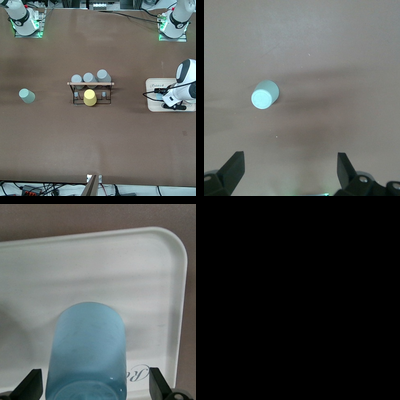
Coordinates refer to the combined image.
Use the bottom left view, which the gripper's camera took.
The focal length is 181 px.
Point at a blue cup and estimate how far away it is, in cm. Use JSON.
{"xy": [86, 359], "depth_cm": 12.0}
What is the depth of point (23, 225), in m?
0.149
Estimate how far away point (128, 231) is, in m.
0.155
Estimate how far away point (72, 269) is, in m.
0.166
